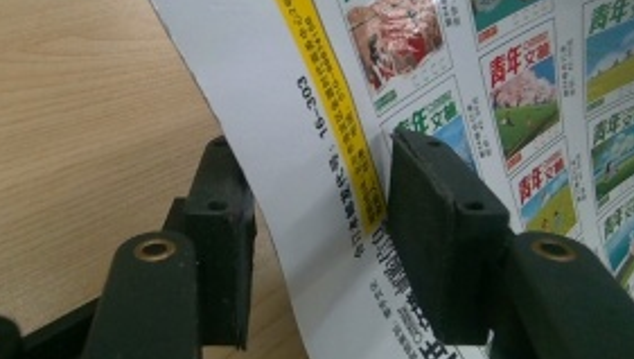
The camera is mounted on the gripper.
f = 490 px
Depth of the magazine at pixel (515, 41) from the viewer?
12.3cm

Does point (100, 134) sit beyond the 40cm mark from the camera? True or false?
false

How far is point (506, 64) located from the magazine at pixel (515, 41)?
0.6cm

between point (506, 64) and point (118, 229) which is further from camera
point (118, 229)

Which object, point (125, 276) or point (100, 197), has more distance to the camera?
point (100, 197)

